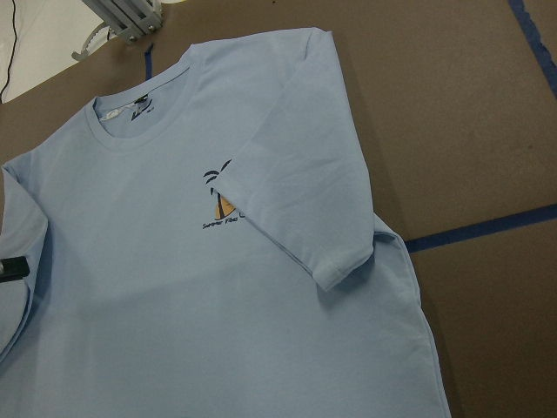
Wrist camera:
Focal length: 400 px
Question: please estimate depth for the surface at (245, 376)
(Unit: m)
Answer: Approx. 0.332 metres.

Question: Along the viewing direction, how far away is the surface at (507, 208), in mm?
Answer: Approx. 291 millimetres.

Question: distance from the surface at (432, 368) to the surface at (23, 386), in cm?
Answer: Approx. 42.4 centimetres.

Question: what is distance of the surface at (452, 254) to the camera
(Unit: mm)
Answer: Approx. 296 millimetres.

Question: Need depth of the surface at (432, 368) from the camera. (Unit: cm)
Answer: Approx. 27.6 centimetres.

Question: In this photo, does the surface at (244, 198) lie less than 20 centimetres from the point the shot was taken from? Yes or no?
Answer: No.

